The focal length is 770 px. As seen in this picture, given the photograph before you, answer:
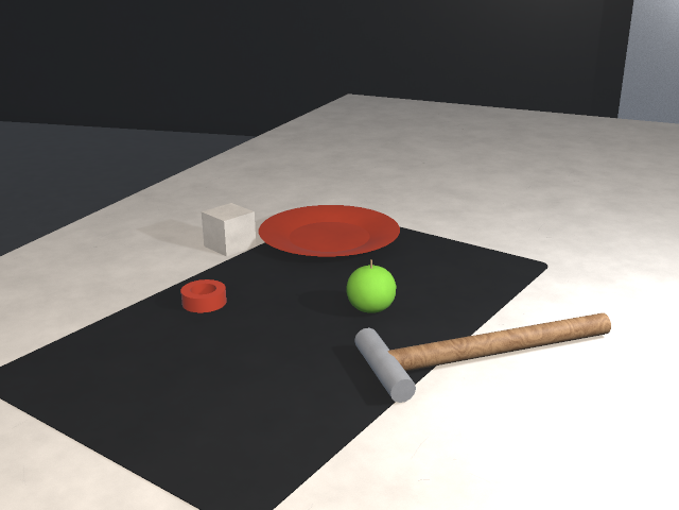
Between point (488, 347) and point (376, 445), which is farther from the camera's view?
point (488, 347)

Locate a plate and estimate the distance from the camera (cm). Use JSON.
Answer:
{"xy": [329, 231], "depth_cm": 117.9}

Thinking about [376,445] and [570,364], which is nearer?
[376,445]

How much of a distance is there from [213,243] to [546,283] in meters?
0.47

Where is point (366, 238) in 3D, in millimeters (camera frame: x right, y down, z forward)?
(41, -25, 1151)

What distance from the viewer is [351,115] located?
1916 mm

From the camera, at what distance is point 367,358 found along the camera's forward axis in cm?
81.3

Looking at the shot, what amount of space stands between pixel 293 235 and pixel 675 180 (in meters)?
0.76

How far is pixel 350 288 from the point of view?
0.92 m

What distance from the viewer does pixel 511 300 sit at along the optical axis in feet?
3.19

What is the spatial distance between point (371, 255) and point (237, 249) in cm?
19.5

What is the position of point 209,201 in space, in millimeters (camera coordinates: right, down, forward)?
(-222, -92, 1325)

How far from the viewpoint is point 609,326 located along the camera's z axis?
87.0 centimetres

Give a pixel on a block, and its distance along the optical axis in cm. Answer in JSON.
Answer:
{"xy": [228, 228], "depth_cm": 109.4}

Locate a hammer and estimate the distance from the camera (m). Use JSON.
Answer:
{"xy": [467, 349], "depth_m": 0.820}

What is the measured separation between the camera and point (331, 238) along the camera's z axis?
115.2cm

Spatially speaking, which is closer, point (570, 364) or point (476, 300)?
point (570, 364)

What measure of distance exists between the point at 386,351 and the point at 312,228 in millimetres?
419

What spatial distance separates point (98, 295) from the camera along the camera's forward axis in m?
0.99

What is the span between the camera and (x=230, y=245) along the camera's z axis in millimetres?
1105
